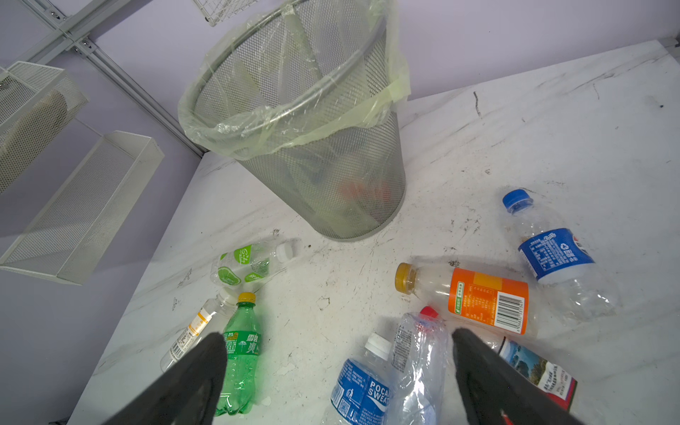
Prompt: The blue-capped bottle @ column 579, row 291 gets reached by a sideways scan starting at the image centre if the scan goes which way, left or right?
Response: right

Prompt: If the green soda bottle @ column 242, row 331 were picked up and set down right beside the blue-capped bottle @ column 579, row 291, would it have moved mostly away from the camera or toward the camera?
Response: toward the camera

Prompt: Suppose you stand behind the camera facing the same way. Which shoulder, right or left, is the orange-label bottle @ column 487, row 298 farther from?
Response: left

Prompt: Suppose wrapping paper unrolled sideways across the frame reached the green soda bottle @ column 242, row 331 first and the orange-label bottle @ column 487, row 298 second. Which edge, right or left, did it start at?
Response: left

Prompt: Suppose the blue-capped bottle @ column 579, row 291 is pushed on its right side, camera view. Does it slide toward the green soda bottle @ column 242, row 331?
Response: yes

